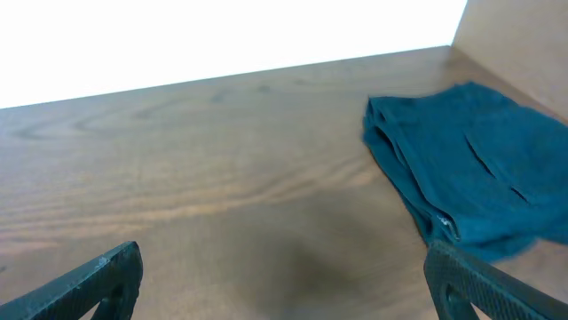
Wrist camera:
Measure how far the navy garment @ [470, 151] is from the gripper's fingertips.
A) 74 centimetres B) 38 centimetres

B) 38 centimetres

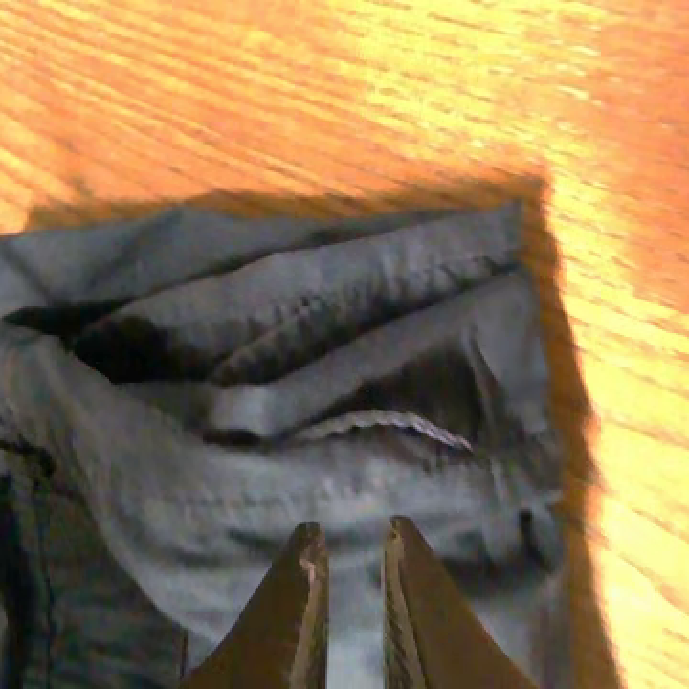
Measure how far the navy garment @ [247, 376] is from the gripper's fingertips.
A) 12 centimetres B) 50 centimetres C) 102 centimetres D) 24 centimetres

A) 12 centimetres

